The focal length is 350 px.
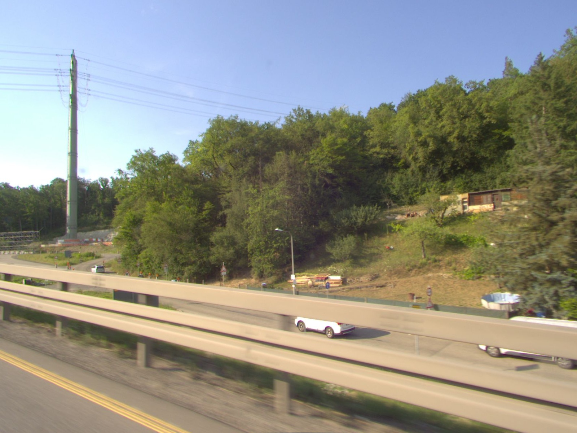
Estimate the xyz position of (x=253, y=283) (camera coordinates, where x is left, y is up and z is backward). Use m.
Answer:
(4.39, -8.22, -45.05)

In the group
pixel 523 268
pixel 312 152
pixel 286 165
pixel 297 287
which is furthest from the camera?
pixel 312 152

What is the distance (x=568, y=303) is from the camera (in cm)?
1773

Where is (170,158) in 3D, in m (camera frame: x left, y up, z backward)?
(24.68, 11.71, -75.28)

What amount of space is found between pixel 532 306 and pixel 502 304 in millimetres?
8091

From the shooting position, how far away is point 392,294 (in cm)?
3486

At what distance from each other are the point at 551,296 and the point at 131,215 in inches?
2302

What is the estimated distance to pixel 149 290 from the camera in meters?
23.2

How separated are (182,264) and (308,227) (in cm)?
2073

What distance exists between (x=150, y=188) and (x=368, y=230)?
136 feet

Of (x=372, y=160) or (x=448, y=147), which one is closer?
(x=448, y=147)

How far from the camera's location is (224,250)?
1926 inches

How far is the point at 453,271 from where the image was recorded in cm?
3587

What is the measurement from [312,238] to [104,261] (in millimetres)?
53952

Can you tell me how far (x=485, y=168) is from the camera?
53.5 m

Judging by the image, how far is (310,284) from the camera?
3976 centimetres

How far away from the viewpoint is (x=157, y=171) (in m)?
68.0

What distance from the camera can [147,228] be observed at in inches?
2164

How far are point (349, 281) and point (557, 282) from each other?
2309cm

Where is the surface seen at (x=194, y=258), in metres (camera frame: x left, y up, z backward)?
(12.83, -5.58, -48.88)

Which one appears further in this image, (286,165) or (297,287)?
(286,165)

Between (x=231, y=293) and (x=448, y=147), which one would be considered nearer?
(x=231, y=293)

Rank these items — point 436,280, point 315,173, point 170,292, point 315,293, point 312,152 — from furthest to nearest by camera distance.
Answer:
point 312,152 → point 315,173 → point 170,292 → point 436,280 → point 315,293
